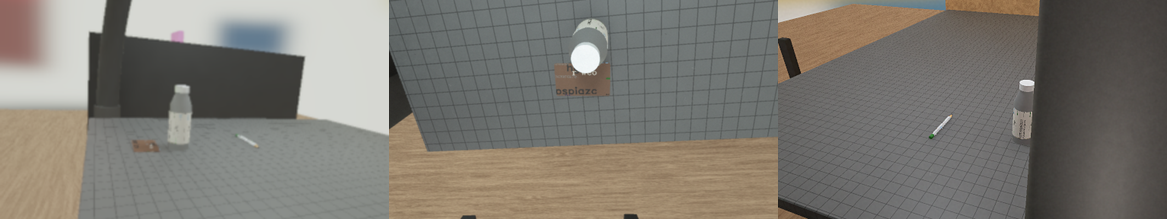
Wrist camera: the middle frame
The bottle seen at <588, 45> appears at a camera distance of 302 mm.
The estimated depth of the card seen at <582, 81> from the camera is 463 mm.
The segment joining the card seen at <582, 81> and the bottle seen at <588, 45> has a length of 163 mm.
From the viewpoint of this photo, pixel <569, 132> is 505 mm away.
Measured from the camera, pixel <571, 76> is 461 mm away.
